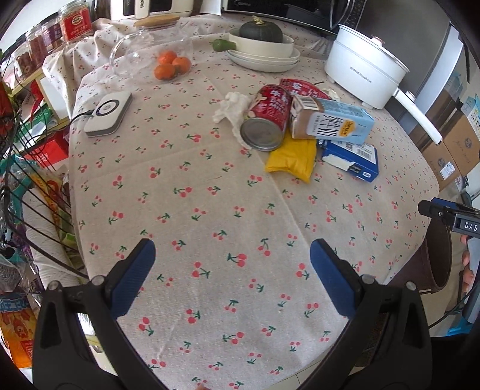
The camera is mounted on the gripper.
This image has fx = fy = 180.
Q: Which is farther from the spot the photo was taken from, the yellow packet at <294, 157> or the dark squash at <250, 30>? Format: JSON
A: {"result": "dark squash"}
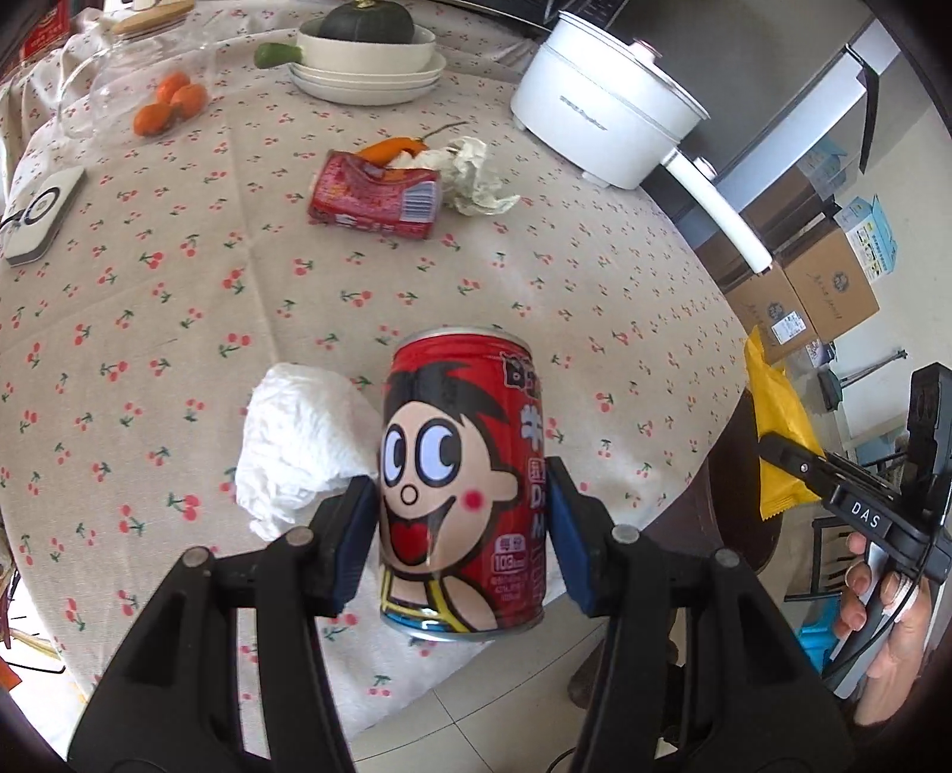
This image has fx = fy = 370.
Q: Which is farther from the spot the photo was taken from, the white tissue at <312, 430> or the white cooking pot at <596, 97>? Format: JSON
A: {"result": "white cooking pot"}
